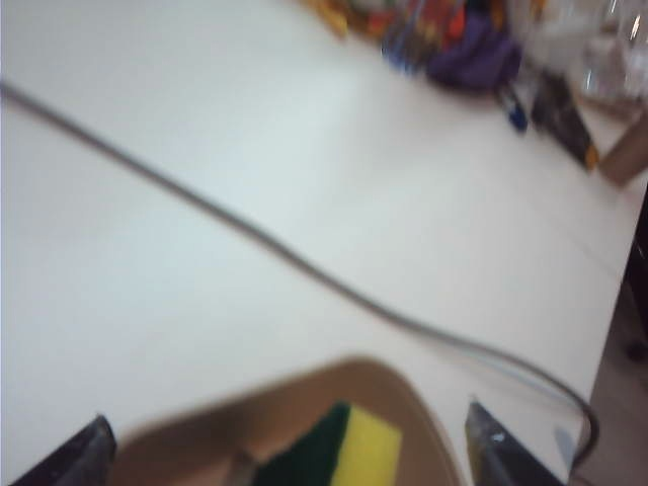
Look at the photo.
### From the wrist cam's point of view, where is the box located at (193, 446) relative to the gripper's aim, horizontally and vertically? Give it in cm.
Left 5.8 centimeters, then down 11.3 centimeters

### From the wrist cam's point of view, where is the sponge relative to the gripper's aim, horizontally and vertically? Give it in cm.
Right 1.5 centimeters, then down 7.3 centimeters

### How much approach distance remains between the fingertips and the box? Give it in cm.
Approx. 8.2 centimeters

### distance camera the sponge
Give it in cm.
Approx. 17.4 centimeters

